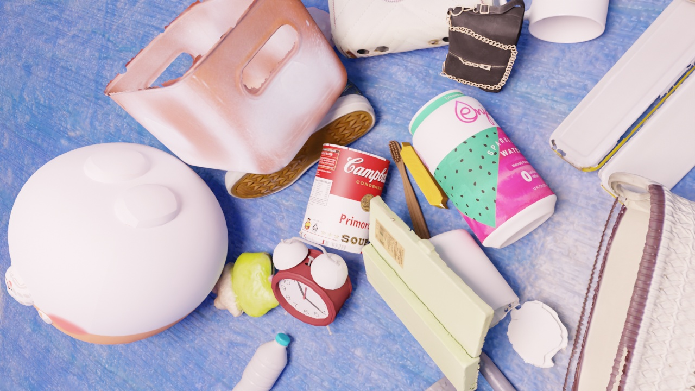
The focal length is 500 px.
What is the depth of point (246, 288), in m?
0.68
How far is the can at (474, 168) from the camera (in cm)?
54.0
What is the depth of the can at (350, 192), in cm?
61.4
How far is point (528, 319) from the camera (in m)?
0.48
